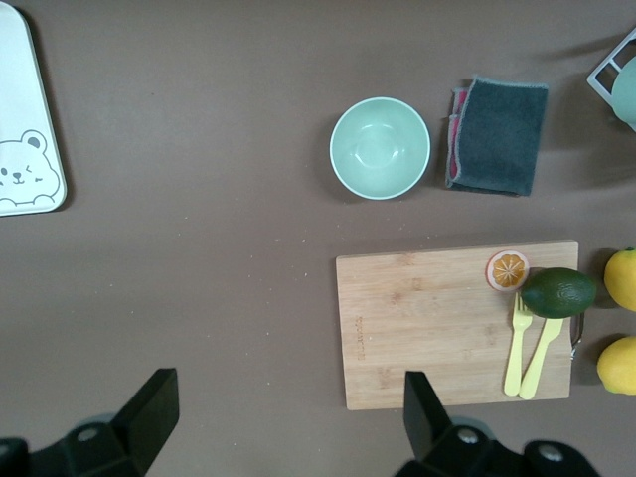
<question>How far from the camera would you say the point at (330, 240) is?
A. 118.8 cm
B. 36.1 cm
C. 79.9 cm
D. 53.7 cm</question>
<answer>D</answer>
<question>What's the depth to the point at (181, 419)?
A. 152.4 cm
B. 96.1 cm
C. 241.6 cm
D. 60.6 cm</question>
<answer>D</answer>
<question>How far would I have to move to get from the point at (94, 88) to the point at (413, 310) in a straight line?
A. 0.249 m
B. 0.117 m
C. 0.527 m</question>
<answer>C</answer>
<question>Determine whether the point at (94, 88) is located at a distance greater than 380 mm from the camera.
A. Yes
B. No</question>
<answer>A</answer>
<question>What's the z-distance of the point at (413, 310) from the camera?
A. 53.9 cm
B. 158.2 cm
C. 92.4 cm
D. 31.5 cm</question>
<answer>A</answer>
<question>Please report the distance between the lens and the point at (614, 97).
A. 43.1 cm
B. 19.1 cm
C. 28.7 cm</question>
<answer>A</answer>
